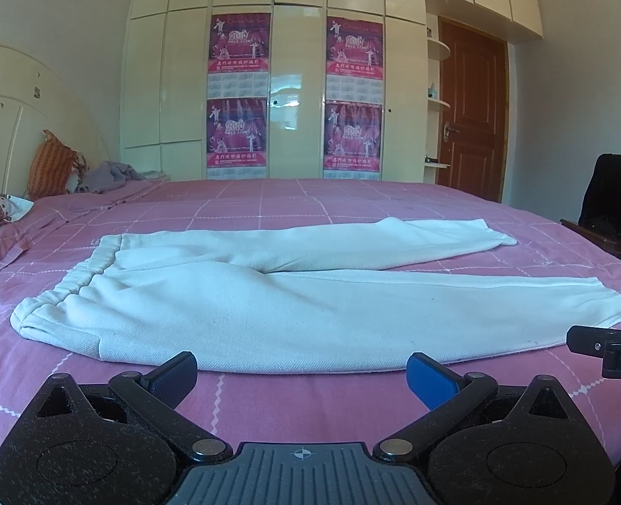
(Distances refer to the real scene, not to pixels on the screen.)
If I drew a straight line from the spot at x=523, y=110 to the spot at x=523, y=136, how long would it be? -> It comes to 31.3 cm.
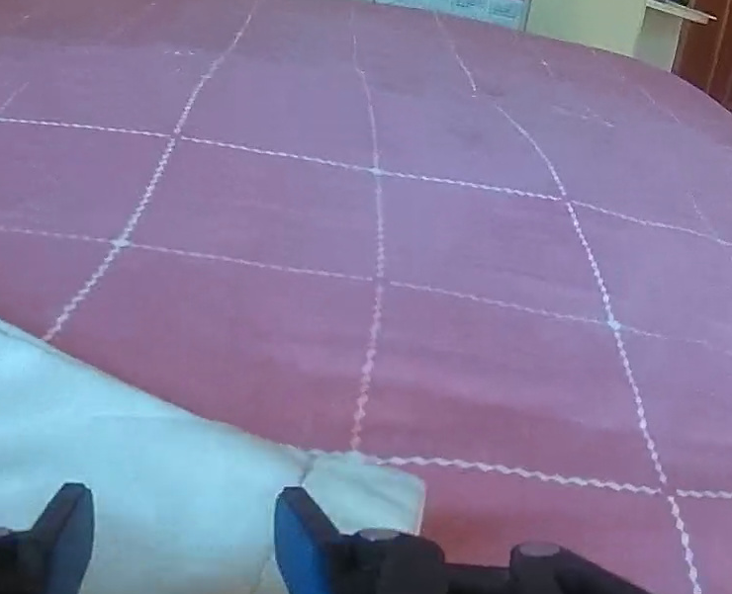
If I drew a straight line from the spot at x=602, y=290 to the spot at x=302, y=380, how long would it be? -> It comes to 25.7 cm.
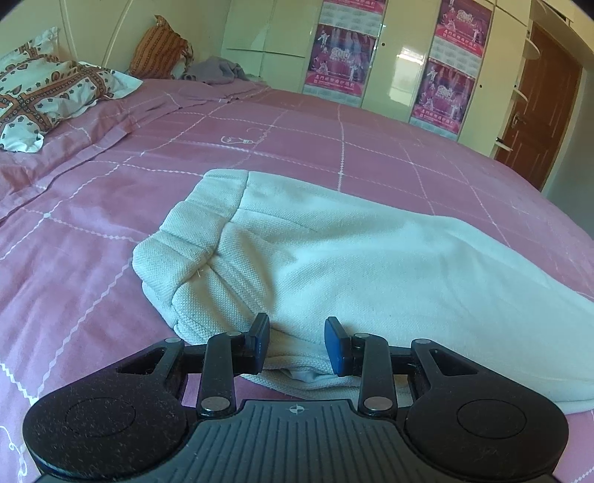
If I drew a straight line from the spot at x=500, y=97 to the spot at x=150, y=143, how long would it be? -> It comes to 249.1 cm.
